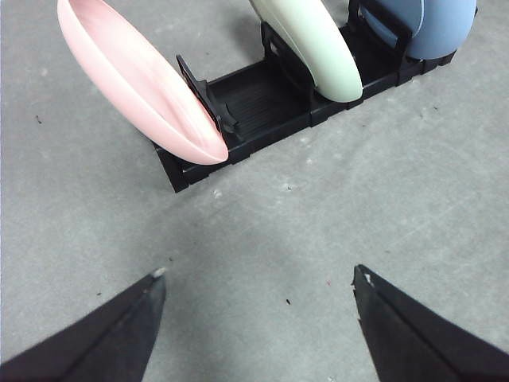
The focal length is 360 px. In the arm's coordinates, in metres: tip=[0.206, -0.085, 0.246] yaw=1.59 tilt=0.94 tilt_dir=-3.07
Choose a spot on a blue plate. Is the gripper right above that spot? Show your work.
Blue plate: at (433, 27)
Spot straight below the gripper: (279, 369)
Gap right in the picture ≈ 0.176 m
Gap up in the picture ≈ 0.317 m
Picture right, in the arm's axes = (cos(yaw), sin(yaw)) = (cos(1.59), sin(1.59)) = (-0.019, 1.000)
Picture up, in the arm's axes = (-sin(yaw), cos(yaw)) = (-1.000, -0.019)
Move = gap right × picture right + gap up × picture up = 0.176 × (-0.019, 1.000) + 0.317 × (-1.000, -0.019) = (-0.320, 0.170) m
Goal = tip + move = (0.206, -0.085) + (-0.320, 0.170) = (-0.114, 0.085) m
Length of the move = √((-0.320)² + 0.170²) = 0.362 m
Lined up (within 0.02 m)? 0.362 ≥ 0.02, so no
